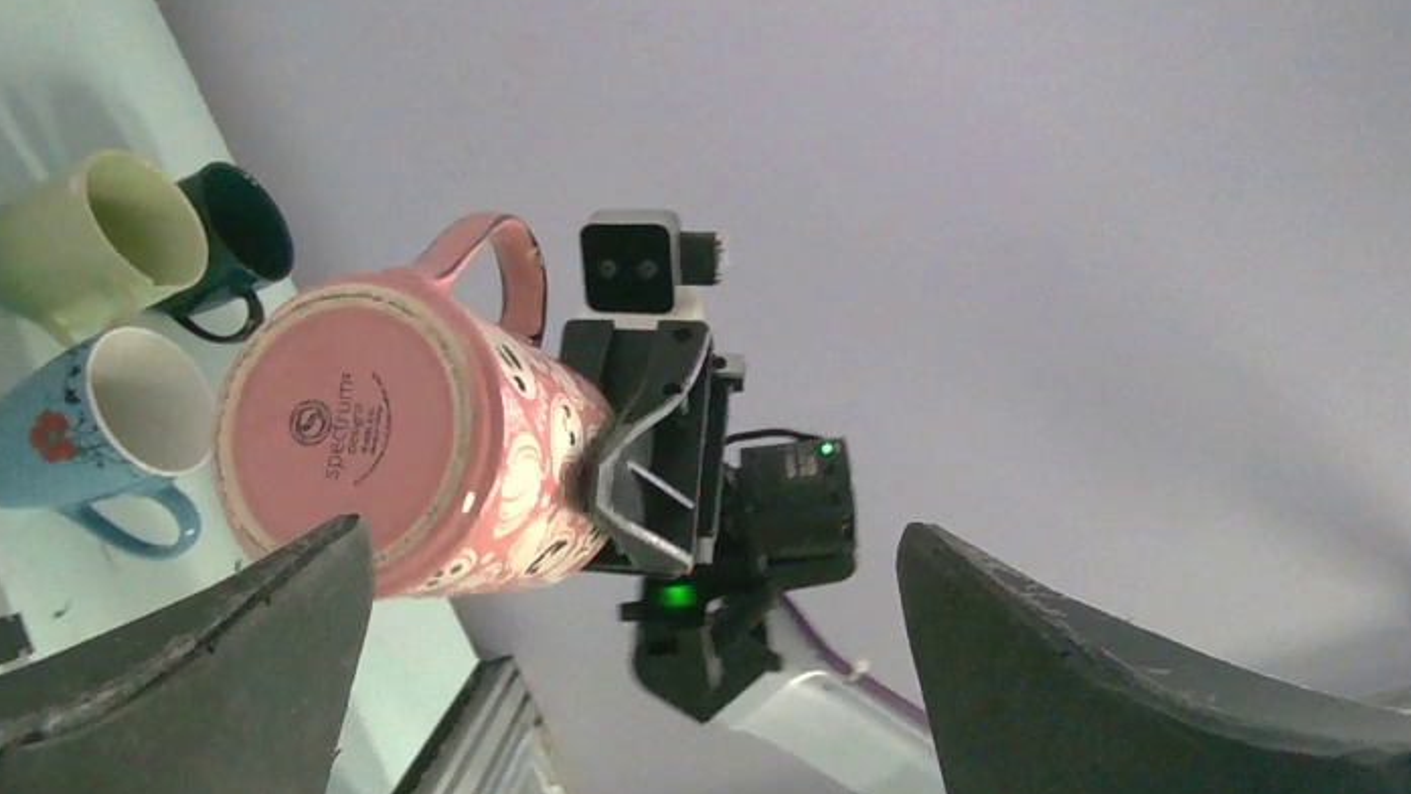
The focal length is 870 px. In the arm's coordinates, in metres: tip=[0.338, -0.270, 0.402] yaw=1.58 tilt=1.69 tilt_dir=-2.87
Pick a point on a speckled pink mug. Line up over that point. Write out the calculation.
Speckled pink mug: pixel (405, 416)
Spot straight below the gripper: left of the image
Offset right in the image ≈ -0.011 m (as if seen from straight overhead; perspective puts the point's pixel right of the landing spot)
Offset up in the image ≈ 0.061 m
Image right, in the arm's axes = (cos(yaw), sin(yaw)) = (cos(1.58), sin(1.58)) = (-0.009, 1.000)
Image up, in the arm's axes = (-sin(yaw), cos(yaw)) = (-1.000, -0.009)
Move = offset right × image right + offset up × image up = -0.011 × (-0.009, 1.000) + 0.061 × (-1.000, -0.009) = (-0.061, -0.012) m
New position = tip + move = (0.338, -0.270) + (-0.061, -0.012) = (0.277, -0.282) m
Distance to move = √((-0.061)² + (-0.012)²) = 0.062 m
Already lined up (within 0.02 m)? 0.062 ≥ 0.02, so no
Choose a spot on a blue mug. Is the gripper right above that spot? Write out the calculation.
Blue mug: pixel (96, 430)
Spot straight below the gripper: left of the image
Offset right in the image ≈ 0.006 m
Offset up in the image ≈ 0.231 m
Image right, in the arm's axes = (cos(yaw), sin(yaw)) = (cos(1.58), sin(1.58)) = (-0.009, 1.000)
Image up, in the arm's axes = (-sin(yaw), cos(yaw)) = (-1.000, -0.009)
Move = offset right × image right + offset up × image up = 0.006 × (-0.009, 1.000) + 0.231 × (-1.000, -0.009) = (-0.231, 0.004) m
New position = tip + move = (0.338, -0.270) + (-0.231, 0.004) = (0.107, -0.266) m
Distance to move = √((-0.231)² + 0.004²) = 0.231 m
Lined up (within 0.02 m)? 0.231 ≥ 0.02, so no
